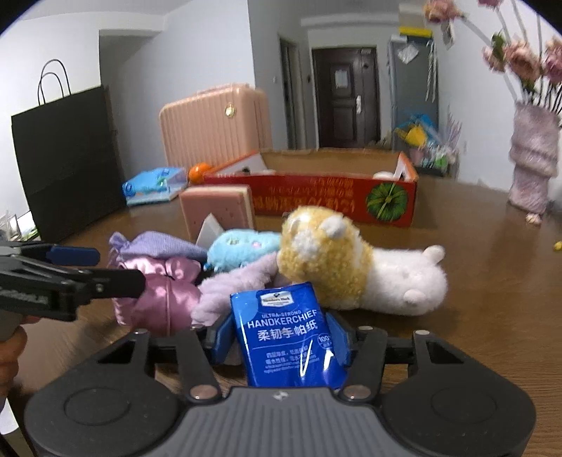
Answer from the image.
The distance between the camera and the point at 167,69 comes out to 2563 mm.
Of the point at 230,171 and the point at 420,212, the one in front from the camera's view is the point at 420,212.
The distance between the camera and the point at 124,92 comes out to 2966 mm.
